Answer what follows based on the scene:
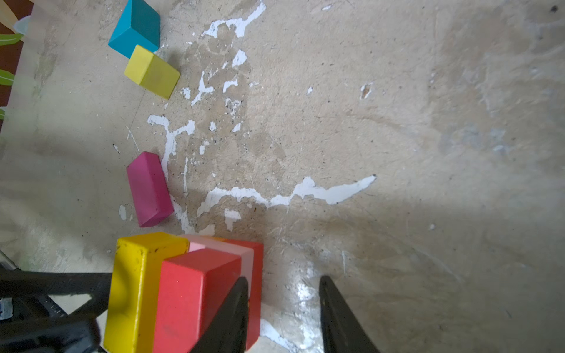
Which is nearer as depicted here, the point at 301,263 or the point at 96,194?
the point at 301,263

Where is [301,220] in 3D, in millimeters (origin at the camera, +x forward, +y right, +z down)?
(135, 13, 29)

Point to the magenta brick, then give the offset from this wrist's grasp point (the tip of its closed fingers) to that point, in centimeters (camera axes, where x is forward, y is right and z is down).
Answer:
[149,189], offset (8.3, -11.8, -3.9)

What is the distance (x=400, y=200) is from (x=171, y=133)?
20.4 cm

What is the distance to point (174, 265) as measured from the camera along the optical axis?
0.311 ft

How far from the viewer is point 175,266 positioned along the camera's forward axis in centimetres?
9.5

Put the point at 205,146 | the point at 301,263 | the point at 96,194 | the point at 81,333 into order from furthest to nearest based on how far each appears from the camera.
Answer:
the point at 96,194 → the point at 205,146 → the point at 301,263 → the point at 81,333

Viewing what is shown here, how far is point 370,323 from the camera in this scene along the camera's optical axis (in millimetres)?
113

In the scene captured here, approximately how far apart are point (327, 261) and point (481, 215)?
0.272 feet

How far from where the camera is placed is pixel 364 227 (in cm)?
12.0

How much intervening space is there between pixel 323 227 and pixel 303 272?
0.102 ft

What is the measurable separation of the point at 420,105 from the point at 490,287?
93 millimetres

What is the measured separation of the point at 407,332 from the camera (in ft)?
0.348

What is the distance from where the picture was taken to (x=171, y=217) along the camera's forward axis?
18.4cm

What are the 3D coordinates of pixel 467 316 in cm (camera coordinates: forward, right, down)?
(9.7, 9.1, 6.5)

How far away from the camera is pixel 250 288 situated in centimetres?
12.7

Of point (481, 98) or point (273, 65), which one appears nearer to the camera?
point (481, 98)

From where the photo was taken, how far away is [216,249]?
12.2cm
